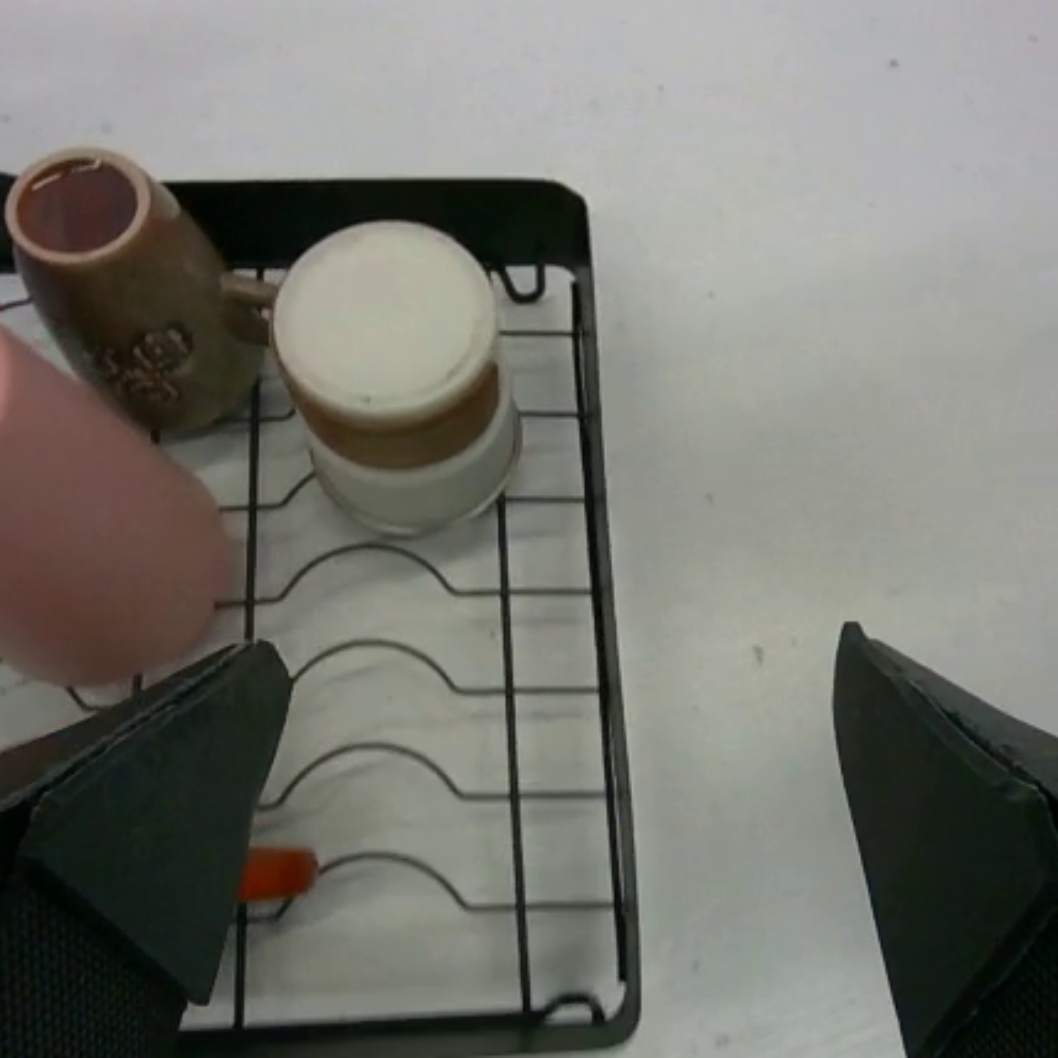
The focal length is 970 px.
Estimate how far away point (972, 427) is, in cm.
40.2
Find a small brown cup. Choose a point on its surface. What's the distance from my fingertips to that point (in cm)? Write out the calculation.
Where the fingertips would meet: at (546, 714), depth ~ 14.8 cm
Small brown cup: at (131, 289), depth ~ 28.6 cm
Forward = object depth - fingertip depth = 28.6 - 14.8 = 13.8 cm
Right of the fingertips ~ -13.2 cm
Down from the fingertips ~ -10.4 cm
Total distance = sqrt(forward**2 + right**2 + down**2) = sqrt(13.8**2 + (-13.2)**2 + (-10.4)**2) = 21.7 cm
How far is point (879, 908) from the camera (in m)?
0.13
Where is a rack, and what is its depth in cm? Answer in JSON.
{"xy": [450, 770], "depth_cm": 32.6}
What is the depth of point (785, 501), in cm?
38.7
